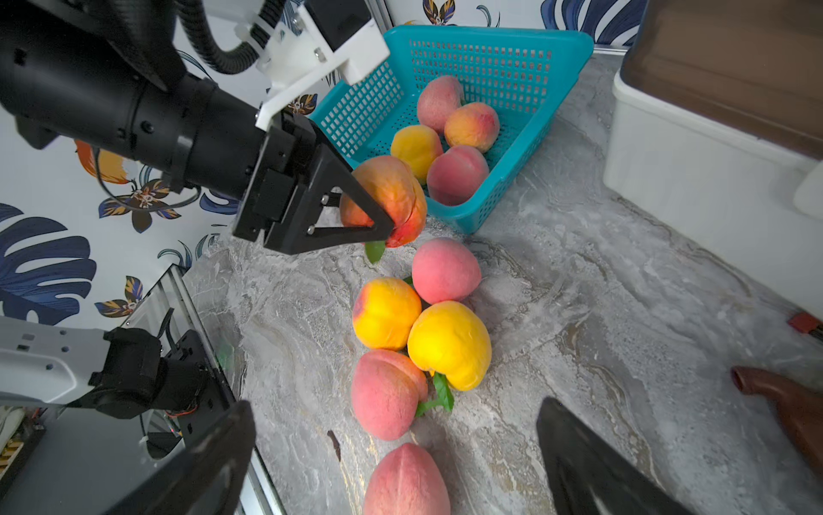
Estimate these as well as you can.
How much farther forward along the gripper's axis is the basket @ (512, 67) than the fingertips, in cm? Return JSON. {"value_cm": 39.8}
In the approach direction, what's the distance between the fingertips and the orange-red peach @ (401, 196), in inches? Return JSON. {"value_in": 5.4}
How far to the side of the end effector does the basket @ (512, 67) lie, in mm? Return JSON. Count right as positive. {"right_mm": 153}
